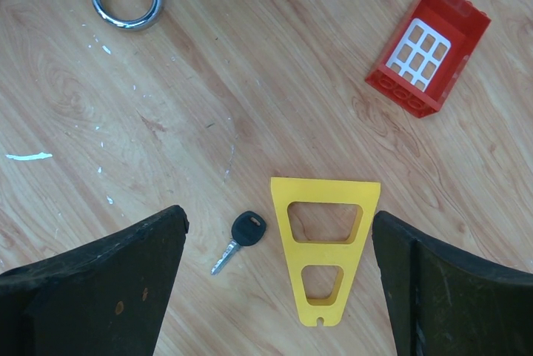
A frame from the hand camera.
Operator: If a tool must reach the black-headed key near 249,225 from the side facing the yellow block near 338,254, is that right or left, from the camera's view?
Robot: Right.
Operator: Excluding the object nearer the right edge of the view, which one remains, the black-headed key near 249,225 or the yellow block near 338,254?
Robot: The black-headed key.
